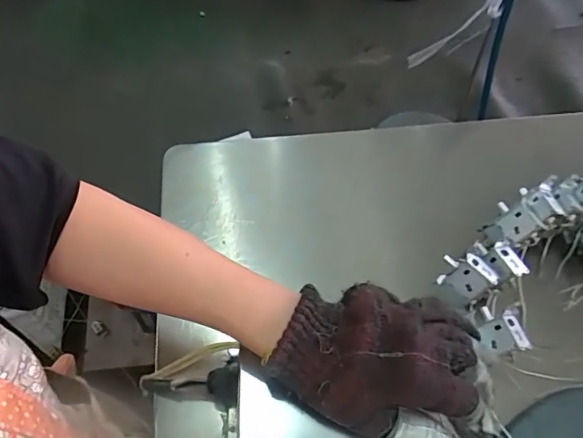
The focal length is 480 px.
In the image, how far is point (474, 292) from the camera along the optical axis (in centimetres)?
45.4

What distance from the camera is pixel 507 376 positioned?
447 mm

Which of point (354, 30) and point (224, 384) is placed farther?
point (354, 30)

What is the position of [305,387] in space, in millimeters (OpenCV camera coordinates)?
(8, 113, 312)

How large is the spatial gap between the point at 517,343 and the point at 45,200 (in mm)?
399

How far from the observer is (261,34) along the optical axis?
1.07 meters

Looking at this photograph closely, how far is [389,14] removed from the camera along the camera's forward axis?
1077mm

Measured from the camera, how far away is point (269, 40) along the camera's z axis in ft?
3.49

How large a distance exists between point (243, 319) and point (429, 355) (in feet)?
0.40

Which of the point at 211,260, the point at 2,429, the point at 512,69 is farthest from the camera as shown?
the point at 512,69

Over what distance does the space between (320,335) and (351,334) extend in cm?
2.1

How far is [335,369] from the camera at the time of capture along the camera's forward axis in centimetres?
30.5

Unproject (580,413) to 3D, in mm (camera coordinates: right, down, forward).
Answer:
(245, 169, 422)

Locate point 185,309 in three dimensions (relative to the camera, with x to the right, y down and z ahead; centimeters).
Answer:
(-7.8, 6.7, 33.5)

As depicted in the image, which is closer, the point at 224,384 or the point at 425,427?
the point at 425,427

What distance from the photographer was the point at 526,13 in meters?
1.04

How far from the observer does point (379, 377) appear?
30.2 centimetres

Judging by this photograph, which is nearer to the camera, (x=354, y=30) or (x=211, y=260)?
(x=211, y=260)

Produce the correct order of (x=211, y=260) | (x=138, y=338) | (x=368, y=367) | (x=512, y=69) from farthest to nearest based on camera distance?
(x=138, y=338) → (x=512, y=69) → (x=211, y=260) → (x=368, y=367)

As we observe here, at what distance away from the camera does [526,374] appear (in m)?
0.44

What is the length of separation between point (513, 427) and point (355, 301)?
0.21 metres

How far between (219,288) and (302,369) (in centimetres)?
7.9

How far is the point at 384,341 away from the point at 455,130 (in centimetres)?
41.3
